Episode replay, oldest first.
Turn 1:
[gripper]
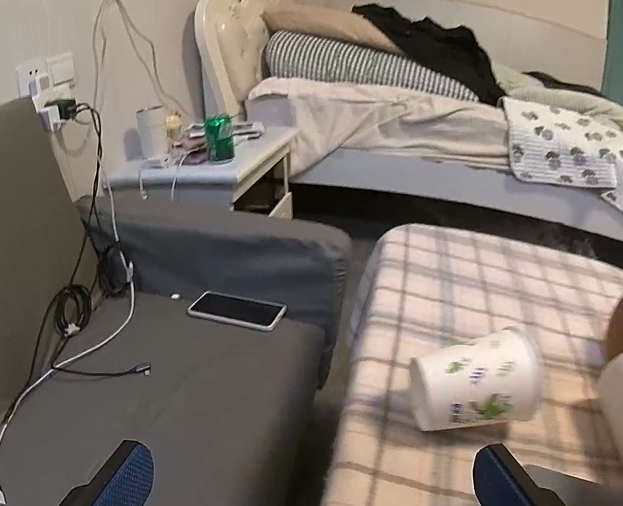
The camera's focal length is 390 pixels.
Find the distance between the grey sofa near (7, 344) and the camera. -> 47.9 cm
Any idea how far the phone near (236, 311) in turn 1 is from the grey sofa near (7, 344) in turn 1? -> 40.7 cm
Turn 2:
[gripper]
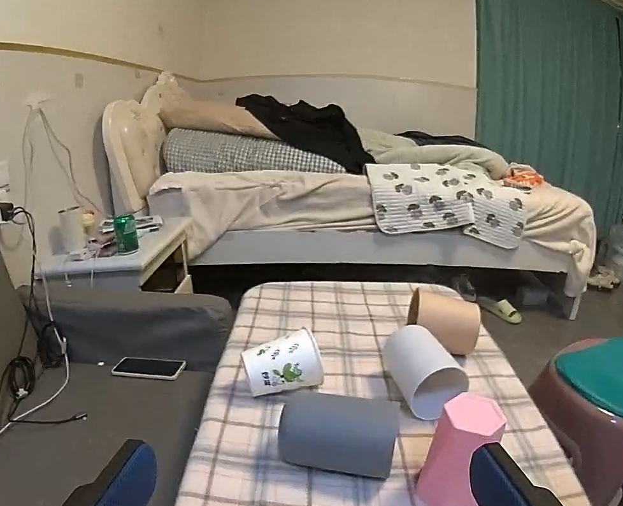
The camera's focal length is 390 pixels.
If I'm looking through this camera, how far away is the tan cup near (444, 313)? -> 47.7 cm
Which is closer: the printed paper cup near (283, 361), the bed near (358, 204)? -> the printed paper cup
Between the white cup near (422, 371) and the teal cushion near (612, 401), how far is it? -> 37.8 cm
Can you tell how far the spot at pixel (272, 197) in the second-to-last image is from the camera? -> 127.2 cm
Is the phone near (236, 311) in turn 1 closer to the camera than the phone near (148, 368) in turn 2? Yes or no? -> yes
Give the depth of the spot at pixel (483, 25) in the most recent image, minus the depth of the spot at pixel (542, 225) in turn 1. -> 116.8 cm
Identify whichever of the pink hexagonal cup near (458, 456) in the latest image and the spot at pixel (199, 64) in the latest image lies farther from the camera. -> the spot at pixel (199, 64) in the latest image
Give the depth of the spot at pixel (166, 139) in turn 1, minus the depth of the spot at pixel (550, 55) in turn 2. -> -160.8 cm
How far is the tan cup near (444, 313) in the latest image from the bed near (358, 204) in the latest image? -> 107.1 cm
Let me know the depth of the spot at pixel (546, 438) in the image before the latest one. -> 23.6 cm
